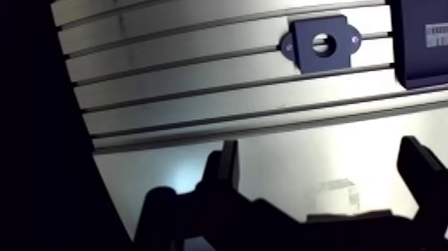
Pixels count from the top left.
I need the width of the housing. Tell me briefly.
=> The housing is roughly 76 mm across.
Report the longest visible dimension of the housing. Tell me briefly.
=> In real life, the housing is about 124 mm long.
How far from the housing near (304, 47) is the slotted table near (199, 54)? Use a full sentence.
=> Measured in 3D, the distance from the slotted table to the housing is 154 mm.
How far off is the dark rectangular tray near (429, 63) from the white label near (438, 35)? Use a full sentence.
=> The dark rectangular tray lies at a distance from the white label of about 49 mm.
